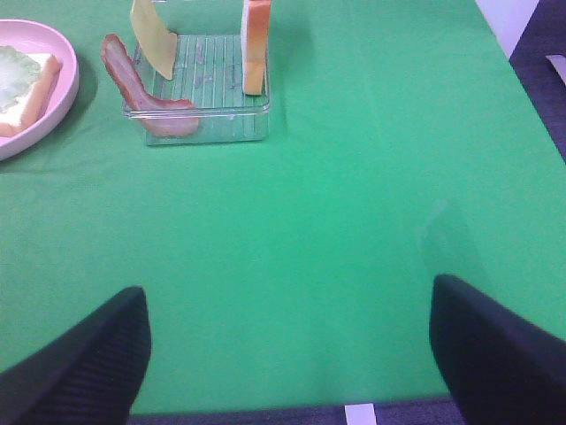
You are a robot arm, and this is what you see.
Query: Seen from the camera, which direction should I sweep my arm to get from the upright bread slice at (255, 45) over to the cheese slice at (152, 40): left or right?
Result: left
Query: A sideways reach starts at the cheese slice at (152, 40) and ends at the upright bread slice at (255, 45). Which image direction is that, right or left?
Result: right
